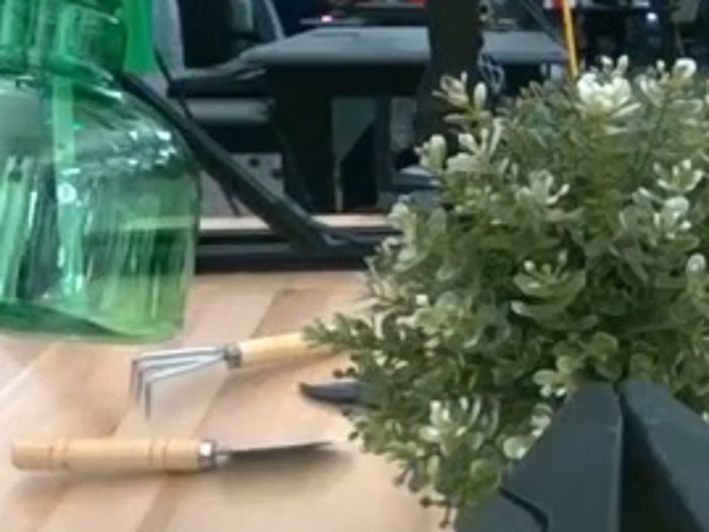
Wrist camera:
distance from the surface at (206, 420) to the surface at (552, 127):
0.34 meters
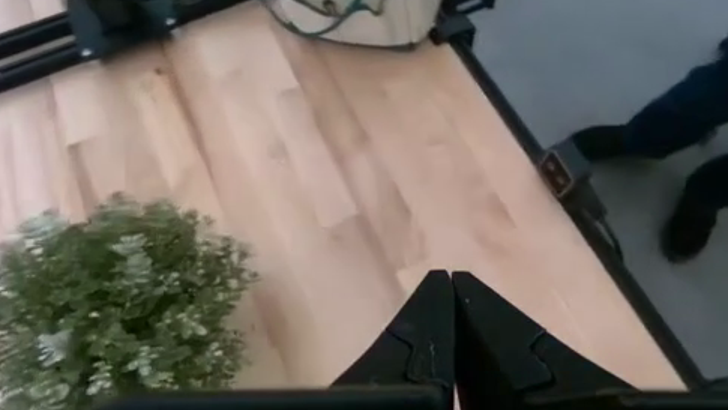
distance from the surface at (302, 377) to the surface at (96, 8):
0.50 meters
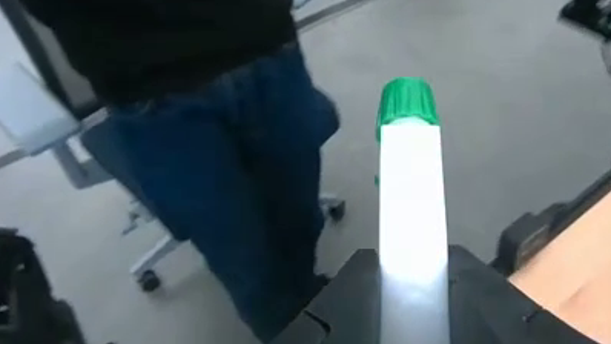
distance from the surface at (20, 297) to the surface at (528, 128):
1.75 meters
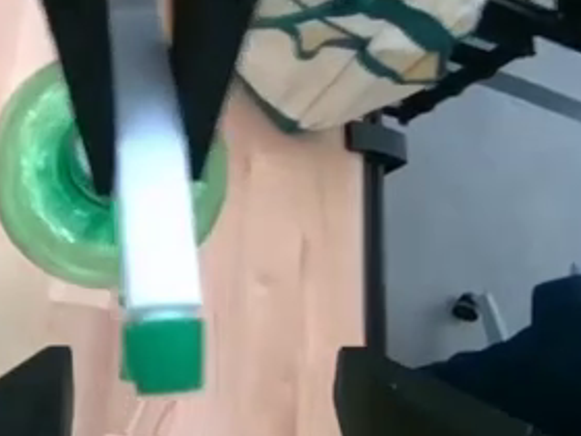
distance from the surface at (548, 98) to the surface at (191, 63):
2.27 meters
